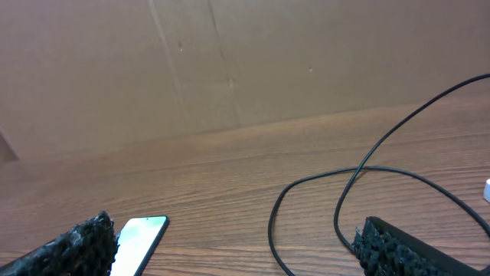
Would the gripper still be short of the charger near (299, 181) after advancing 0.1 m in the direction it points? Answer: Yes
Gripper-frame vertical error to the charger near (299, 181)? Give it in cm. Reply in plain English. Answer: The gripper's vertical error to the charger near (299, 181), expressed in its own frame, is 16.0 cm down.
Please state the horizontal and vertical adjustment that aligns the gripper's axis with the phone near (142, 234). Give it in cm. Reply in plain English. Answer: Aligning the claw with the phone near (142, 234) in the gripper's own frame takes 15.0 cm to the left and 21.3 cm down.
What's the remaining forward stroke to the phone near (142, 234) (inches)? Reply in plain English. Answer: The forward offset of the phone near (142, 234) from the gripper's fingertips along the gripper's axis is 7.9 in.
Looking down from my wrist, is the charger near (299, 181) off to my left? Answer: No
